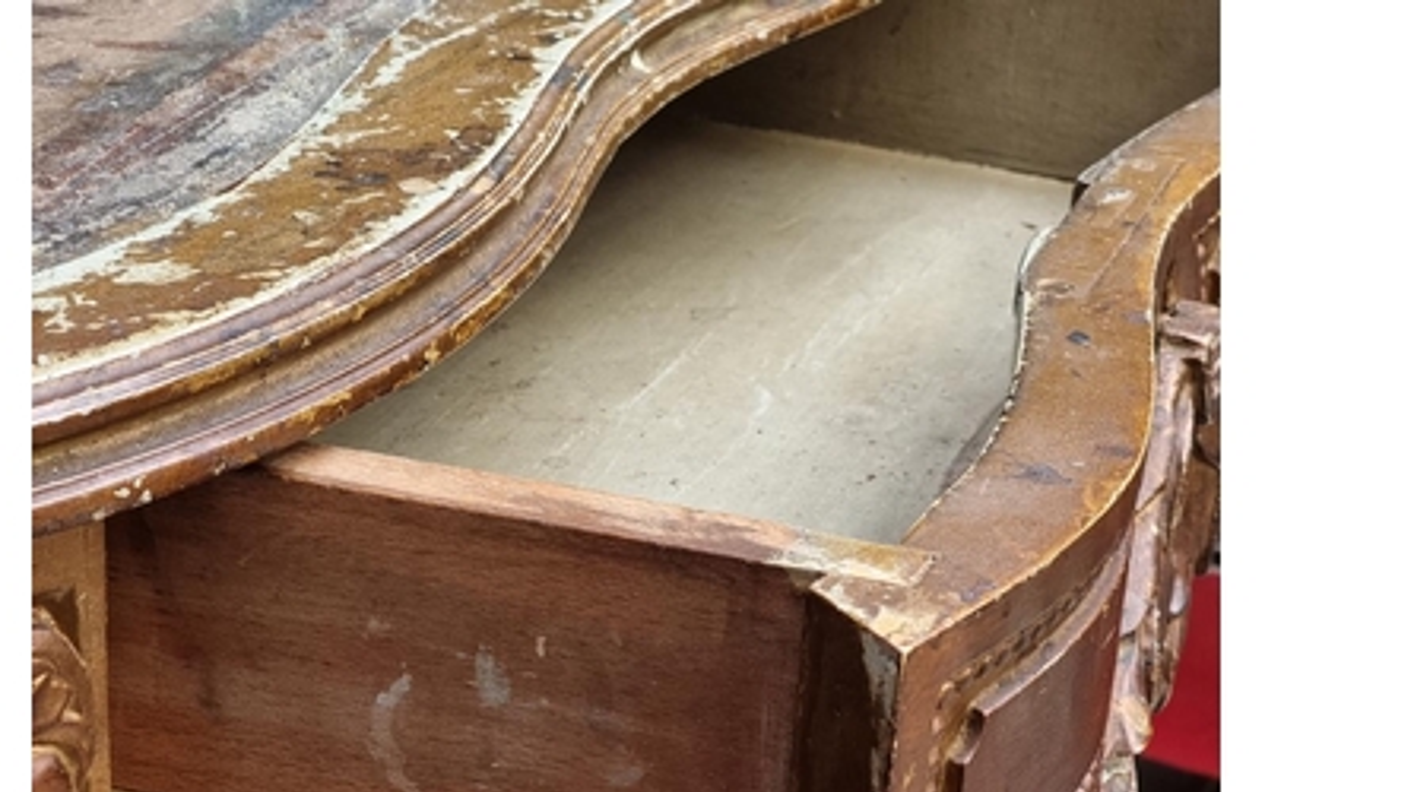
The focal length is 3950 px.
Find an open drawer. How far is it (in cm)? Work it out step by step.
Pixel: (746, 584)
Edges: (118, 727), (1212, 479)
Size in pixels = √((1212 - 118)² + (727 - 479)²) = 1122 px
Real size ≈ 42.0 cm
Depth = focal length × real size / size in pixels = 3950 × 42.0 / 1122 = 147.9 cm
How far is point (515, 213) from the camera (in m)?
1.52
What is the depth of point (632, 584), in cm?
140.3
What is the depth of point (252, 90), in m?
1.60
